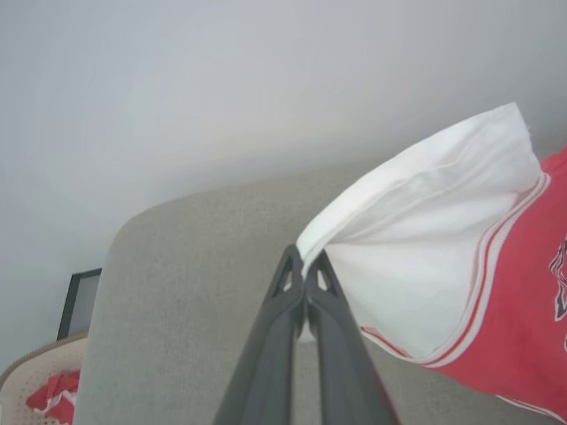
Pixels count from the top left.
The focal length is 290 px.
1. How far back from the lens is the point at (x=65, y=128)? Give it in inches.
That's 16.5 inches.
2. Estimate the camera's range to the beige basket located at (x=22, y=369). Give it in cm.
I'd estimate 60.7 centimeters.
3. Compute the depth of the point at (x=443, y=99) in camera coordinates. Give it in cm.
About 43.6 centimeters.
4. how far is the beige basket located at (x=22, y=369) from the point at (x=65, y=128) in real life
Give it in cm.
52.5 centimeters or so.
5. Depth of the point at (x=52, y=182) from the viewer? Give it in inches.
I'd say 19.7 inches.
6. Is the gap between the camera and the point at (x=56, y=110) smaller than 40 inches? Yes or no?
yes
